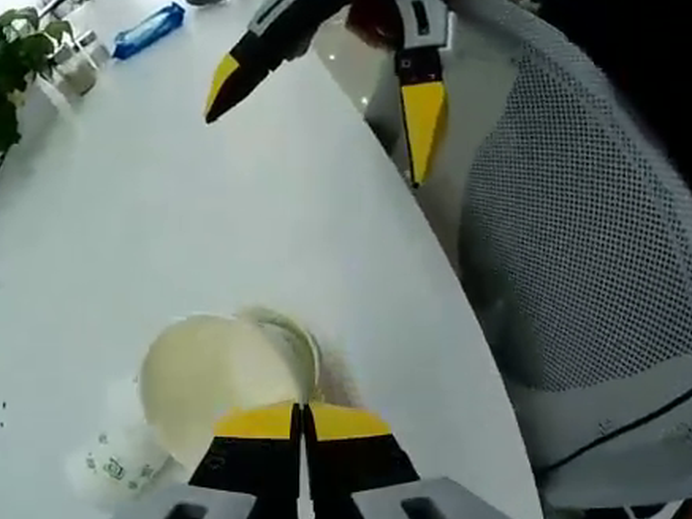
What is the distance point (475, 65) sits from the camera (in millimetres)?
242

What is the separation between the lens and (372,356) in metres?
0.257

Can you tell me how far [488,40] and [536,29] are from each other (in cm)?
4.9

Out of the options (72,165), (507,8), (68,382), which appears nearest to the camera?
(507,8)

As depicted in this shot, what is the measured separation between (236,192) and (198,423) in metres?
0.259

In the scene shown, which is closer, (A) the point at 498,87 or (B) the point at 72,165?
(A) the point at 498,87

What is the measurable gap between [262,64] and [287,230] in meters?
0.153

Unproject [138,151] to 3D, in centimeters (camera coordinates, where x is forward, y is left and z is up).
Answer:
(37.6, 27.9, 14.8)

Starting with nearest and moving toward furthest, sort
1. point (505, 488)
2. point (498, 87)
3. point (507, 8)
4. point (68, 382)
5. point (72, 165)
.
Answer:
point (507, 8) < point (505, 488) < point (498, 87) < point (68, 382) < point (72, 165)

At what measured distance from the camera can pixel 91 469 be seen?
0.558 ft

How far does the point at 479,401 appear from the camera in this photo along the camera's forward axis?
0.235 m

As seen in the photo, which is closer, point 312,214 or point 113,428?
point 113,428

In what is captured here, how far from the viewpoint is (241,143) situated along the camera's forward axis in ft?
1.158

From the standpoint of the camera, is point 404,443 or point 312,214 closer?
point 404,443

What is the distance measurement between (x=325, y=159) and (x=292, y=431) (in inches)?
11.24

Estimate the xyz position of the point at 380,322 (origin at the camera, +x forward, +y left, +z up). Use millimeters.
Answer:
(267, -29, -50)

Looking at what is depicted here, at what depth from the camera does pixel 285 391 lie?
0.110 meters

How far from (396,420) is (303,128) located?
11.94 inches

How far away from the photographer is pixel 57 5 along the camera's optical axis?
915 mm

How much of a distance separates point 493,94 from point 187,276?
0.331 meters

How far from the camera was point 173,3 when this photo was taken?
508 mm

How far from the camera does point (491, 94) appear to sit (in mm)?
250

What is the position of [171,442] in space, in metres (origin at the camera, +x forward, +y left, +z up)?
(0.112, 0.070, -0.079)
